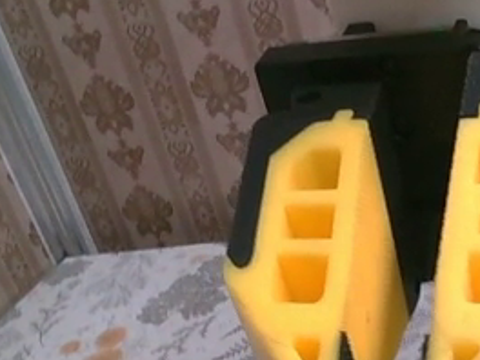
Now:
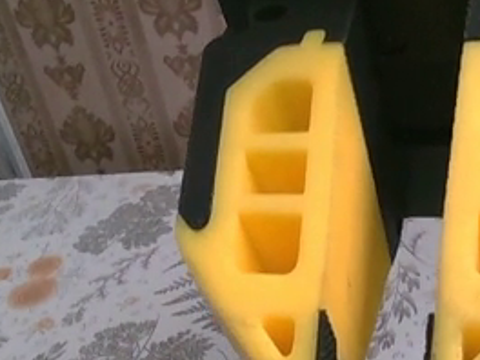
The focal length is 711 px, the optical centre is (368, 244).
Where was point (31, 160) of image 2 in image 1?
[97, 237]
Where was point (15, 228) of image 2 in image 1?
[83, 302]
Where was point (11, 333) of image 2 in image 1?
out of view
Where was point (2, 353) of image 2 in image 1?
out of view
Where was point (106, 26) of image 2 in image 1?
[162, 110]
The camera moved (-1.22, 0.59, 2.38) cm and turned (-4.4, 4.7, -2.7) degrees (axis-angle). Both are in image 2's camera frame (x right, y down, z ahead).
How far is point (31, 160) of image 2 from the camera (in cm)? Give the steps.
In image 1: (97, 237)
Lens distortion: small
Corrected for the turn = (97, 237) rotated by (4.4, -4.7, 2.7) degrees = (28, 166)
Parallax in y = 166 - 160 = 6 px, too small to triangulate
Depth by eye ≈ 84.2 cm
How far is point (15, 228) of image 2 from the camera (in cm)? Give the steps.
In image 1: (83, 302)
Lens distortion: small
Corrected for the turn = (83, 302) rotated by (4.4, -4.7, 2.7) degrees = (12, 233)
Parallax in y = 233 - 228 = 5 px, too small to triangulate
Depth by eye ≈ 68.1 cm
